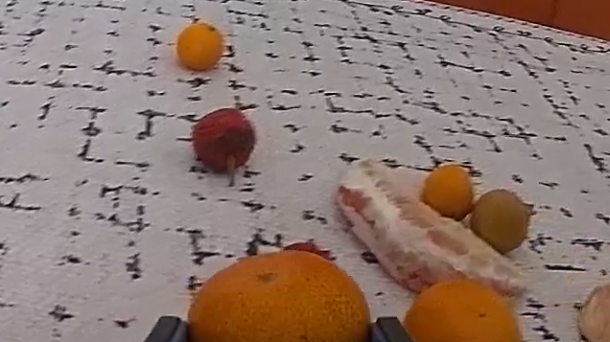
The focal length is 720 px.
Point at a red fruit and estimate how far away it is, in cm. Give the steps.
Location: (222, 136)
Edges: (211, 169), (236, 110)
Size in the image = √((236 - 211)² + (169 - 110)²) = 64 px
Actual size ≈ 2.6 cm
Distance = focal length · actual size / size in the image = 720 · 2.6 / 64 = 29.2 cm
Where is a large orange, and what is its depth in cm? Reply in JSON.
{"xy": [276, 327], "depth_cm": 14.1}
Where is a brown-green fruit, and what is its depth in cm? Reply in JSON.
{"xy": [500, 218], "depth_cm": 27.9}
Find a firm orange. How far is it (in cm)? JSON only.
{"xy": [452, 322], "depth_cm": 20.4}
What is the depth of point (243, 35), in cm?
41.1
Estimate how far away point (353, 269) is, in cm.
26.3
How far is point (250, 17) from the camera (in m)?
0.441
